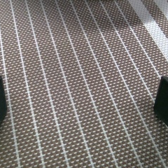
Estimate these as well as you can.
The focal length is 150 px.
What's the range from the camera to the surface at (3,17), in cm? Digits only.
11.9
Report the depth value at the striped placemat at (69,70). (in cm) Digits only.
10.6
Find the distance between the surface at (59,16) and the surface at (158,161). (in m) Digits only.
0.123
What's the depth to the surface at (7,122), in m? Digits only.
0.088
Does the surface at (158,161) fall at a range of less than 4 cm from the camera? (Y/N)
N
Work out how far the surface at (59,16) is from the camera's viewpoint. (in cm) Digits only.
12.5
